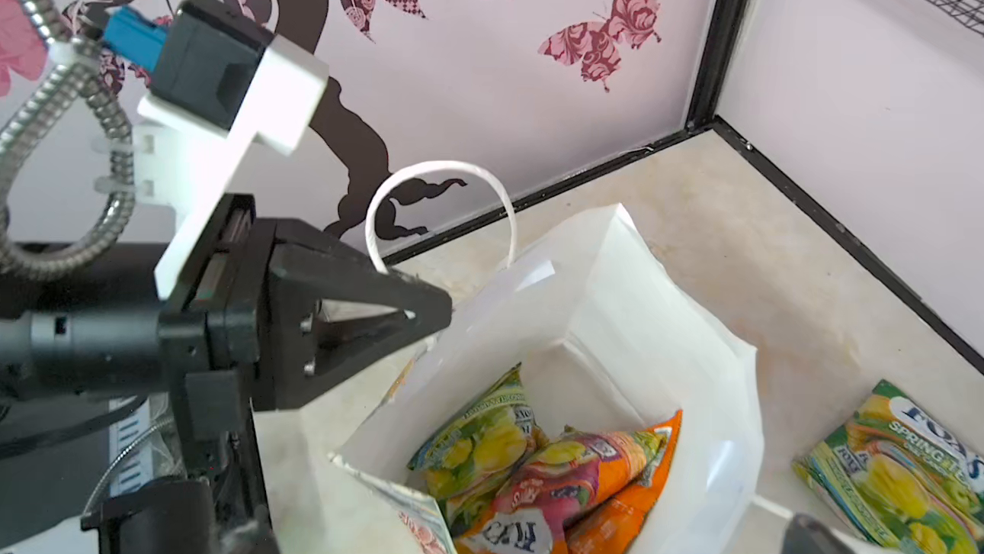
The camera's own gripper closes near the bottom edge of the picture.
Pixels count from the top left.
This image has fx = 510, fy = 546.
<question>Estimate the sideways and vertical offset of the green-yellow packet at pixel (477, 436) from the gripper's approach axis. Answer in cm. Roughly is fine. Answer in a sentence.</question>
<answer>Aligning the claw with the green-yellow packet at pixel (477, 436) in the gripper's own frame takes 4 centimeters left and 23 centimeters down.</answer>
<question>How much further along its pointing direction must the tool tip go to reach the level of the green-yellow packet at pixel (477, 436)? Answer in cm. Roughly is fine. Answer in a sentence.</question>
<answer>Depth-wise, along the approach, the green-yellow packet at pixel (477, 436) lies in front of the fingers by 26 centimeters.</answer>
